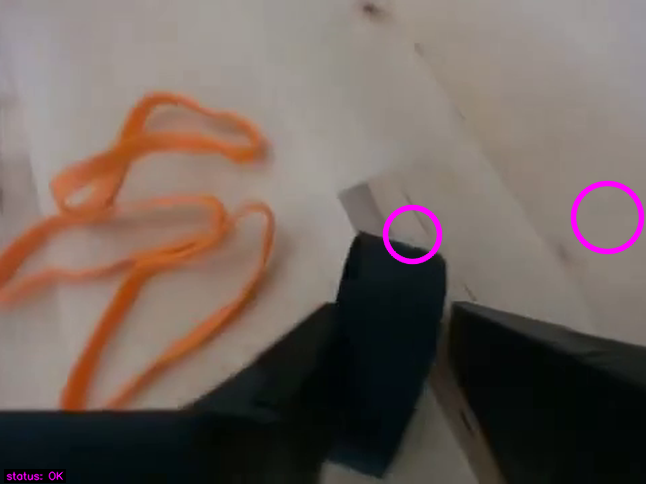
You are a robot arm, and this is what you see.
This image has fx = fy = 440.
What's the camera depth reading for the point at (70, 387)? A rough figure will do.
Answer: 12 centimetres.
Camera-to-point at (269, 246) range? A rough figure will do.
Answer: 13 centimetres.
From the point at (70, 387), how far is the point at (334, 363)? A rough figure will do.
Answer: 8 centimetres.
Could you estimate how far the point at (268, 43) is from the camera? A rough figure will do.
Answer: 15 centimetres.
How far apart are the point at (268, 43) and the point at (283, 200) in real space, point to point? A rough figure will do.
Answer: 6 centimetres.
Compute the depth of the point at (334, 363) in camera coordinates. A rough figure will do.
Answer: 9 centimetres.
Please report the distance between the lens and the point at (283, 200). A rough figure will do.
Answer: 13 centimetres.
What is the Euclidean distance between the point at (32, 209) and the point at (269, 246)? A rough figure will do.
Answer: 8 centimetres.
